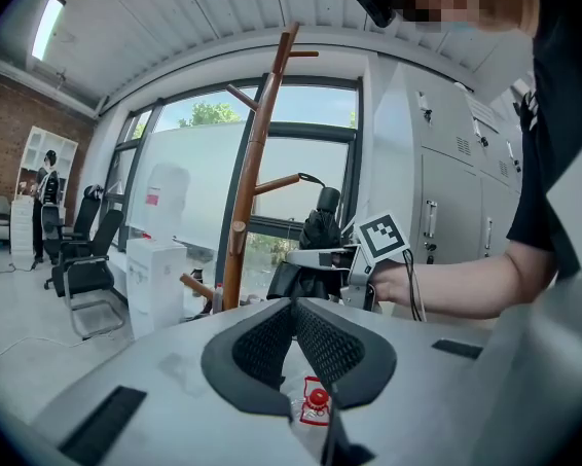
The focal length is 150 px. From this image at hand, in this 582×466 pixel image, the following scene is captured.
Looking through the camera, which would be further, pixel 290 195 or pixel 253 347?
pixel 290 195

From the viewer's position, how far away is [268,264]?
134.4 cm

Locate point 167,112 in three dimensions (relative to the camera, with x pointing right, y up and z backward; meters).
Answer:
(-1.723, 1.642, -1.441)

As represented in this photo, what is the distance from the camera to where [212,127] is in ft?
4.293

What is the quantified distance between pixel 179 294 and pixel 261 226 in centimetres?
76.2

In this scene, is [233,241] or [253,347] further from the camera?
[233,241]

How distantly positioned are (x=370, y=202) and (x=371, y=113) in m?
0.634

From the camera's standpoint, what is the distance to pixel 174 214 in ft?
2.686

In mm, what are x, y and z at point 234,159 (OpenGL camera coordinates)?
(-503, 651, -1256)

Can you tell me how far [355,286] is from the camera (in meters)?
0.214

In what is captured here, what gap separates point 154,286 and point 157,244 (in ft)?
0.799

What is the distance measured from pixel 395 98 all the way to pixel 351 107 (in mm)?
890

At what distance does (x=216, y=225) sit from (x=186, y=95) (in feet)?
6.042

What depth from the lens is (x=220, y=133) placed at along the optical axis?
1289mm

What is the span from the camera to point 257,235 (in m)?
1.328

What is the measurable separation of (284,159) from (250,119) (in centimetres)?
47.6

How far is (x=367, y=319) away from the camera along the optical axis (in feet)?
0.248

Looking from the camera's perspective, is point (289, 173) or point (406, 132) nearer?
point (406, 132)

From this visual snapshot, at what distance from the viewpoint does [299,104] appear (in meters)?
1.190

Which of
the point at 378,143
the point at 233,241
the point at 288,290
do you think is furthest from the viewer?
the point at 378,143

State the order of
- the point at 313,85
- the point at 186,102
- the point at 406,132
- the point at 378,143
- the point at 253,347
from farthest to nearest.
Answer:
the point at 186,102
the point at 313,85
the point at 378,143
the point at 406,132
the point at 253,347

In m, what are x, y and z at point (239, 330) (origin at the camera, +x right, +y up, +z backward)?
(-0.025, -0.049, -0.068)

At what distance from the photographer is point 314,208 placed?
4.132 feet
